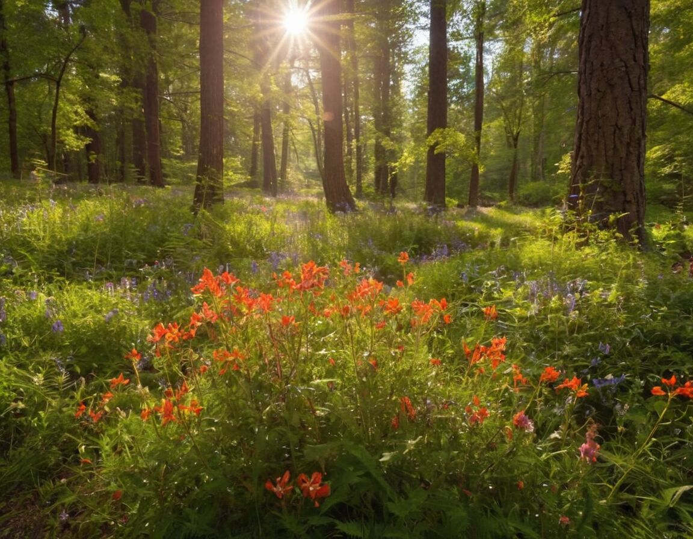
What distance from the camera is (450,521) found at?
1.15 m

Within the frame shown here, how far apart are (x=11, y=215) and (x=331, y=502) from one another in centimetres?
516

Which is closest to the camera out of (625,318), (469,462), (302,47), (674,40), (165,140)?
(469,462)

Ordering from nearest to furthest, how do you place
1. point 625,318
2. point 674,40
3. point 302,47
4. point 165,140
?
point 625,318, point 674,40, point 302,47, point 165,140

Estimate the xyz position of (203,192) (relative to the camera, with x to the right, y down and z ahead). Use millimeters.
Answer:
(-2635, -1414, 6945)

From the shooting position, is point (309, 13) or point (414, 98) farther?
point (414, 98)

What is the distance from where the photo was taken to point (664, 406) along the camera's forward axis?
71.0 inches

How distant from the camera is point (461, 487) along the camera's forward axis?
131cm

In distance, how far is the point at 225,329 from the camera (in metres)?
1.61

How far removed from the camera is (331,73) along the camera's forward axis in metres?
8.48

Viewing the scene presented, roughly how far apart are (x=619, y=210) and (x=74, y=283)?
5.53 meters

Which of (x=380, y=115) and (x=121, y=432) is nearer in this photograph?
(x=121, y=432)

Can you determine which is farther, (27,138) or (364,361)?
(27,138)

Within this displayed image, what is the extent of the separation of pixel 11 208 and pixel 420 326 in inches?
237

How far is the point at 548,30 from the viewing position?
7.74 meters

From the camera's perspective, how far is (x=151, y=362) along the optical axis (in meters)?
2.50

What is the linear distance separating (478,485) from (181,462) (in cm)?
104

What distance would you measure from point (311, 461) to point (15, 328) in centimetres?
223

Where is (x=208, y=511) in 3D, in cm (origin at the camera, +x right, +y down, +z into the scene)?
(-45, 79, 123)

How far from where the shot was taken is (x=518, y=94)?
20359mm

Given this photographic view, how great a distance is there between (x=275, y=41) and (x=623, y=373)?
21.6 meters

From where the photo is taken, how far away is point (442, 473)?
127 cm

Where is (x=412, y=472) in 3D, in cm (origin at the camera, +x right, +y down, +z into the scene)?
(24, 73, 135)
